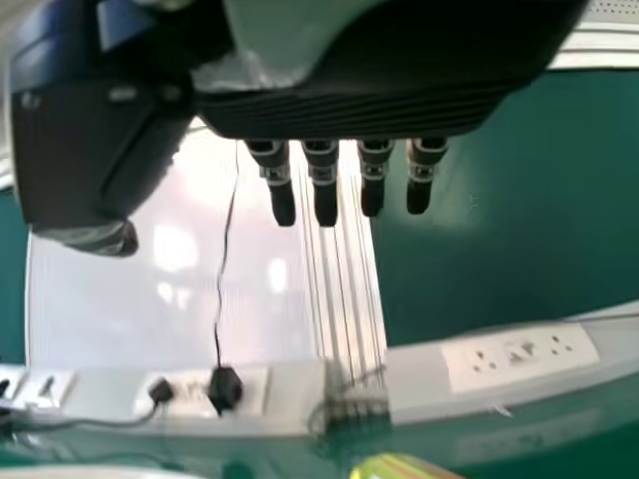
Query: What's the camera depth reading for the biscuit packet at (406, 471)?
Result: roughly 18.5 centimeters
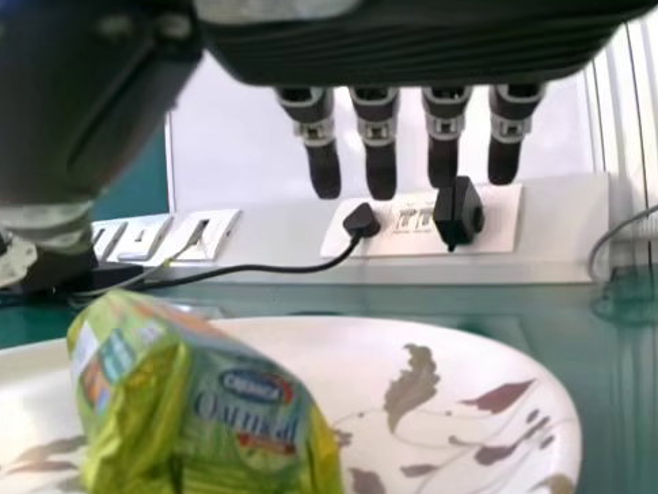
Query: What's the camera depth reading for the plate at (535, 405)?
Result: roughly 14.4 centimeters
